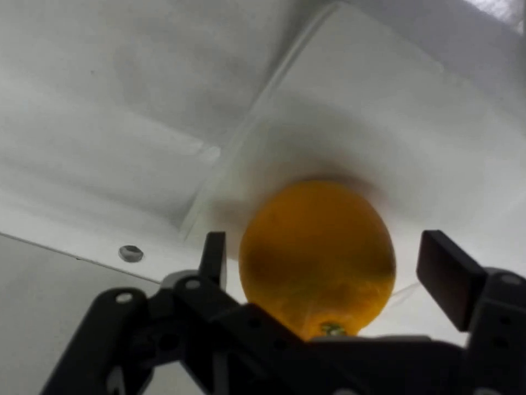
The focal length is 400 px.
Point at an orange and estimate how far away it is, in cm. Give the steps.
Pixel: (316, 248)
Edges: (256, 214), (384, 304)
Span in the image = √((384 − 256)² + (304 − 214)²) = 156 px
Actual span ≈ 5.9 cm
Depth = focal length × actual span ÷ span in the image = 400 × 5.9 ÷ 156 = 15.1 cm
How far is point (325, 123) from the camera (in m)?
0.16
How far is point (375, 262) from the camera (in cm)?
14.4
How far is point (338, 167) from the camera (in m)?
0.17
